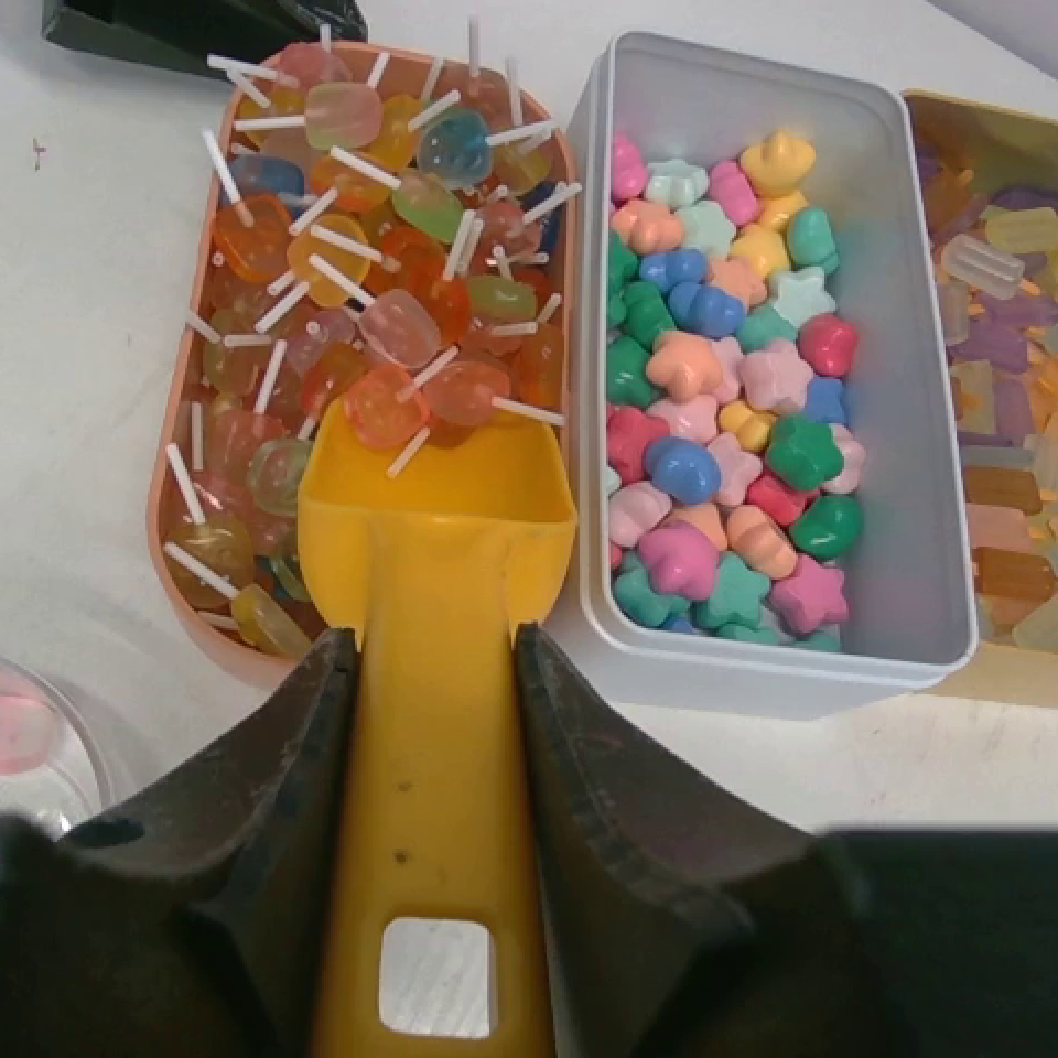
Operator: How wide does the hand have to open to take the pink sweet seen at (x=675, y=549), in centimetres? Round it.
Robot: 2 centimetres
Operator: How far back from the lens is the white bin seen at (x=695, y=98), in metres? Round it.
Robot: 0.30 metres
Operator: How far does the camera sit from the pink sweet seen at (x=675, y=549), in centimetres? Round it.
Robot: 26 centimetres
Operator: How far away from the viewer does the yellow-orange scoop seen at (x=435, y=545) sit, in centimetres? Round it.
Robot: 16 centimetres
